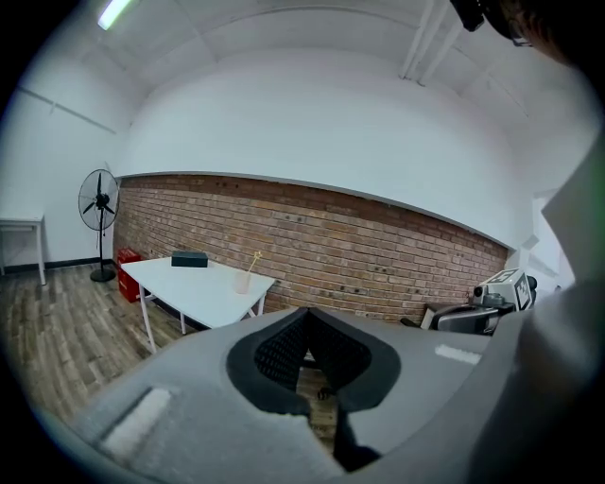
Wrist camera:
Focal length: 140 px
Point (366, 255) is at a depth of 0.933 meters.
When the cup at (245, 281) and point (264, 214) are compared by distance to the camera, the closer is the cup at (245, 281).
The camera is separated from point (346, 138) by 0.781 meters.
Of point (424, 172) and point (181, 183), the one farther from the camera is point (181, 183).
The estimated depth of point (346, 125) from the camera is 0.774 meters.
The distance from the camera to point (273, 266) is 0.988 meters.
